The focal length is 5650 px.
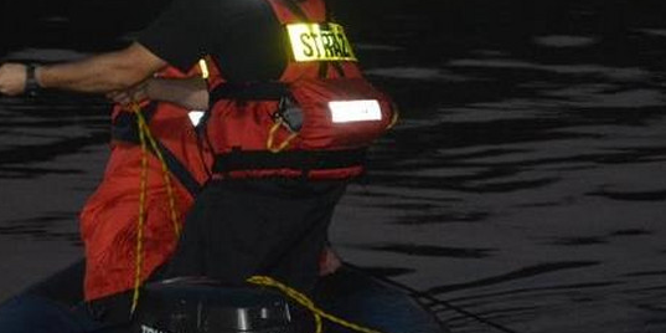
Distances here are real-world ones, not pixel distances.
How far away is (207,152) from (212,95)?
58 centimetres

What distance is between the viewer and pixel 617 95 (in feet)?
141

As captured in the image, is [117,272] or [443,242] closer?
[117,272]

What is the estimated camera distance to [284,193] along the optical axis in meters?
18.6

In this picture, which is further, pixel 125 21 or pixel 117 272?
pixel 125 21

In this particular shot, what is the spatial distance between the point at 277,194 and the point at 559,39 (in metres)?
33.1

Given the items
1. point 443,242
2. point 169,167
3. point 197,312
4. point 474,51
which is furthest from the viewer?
point 474,51

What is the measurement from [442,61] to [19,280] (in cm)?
2031

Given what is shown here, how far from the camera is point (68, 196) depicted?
111 ft

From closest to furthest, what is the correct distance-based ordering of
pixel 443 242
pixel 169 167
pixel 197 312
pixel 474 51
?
1. pixel 197 312
2. pixel 169 167
3. pixel 443 242
4. pixel 474 51

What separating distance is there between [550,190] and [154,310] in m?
16.7

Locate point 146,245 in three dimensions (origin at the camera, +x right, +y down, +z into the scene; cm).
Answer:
(-66, 28, 1991)

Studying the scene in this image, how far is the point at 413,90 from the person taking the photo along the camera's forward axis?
145 ft

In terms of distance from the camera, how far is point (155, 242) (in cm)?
1996

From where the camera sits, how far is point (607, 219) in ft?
103

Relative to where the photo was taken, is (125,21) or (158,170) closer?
(158,170)

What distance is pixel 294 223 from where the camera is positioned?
18.8 meters

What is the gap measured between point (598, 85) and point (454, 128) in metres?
4.88

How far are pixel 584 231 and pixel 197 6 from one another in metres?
12.4

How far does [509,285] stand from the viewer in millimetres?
27472

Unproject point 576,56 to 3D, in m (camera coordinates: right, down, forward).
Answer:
(2.09, -0.94, 48.59)

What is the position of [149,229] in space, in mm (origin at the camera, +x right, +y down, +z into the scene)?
(-647, 221, 19913)

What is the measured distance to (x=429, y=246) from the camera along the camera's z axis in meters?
29.8
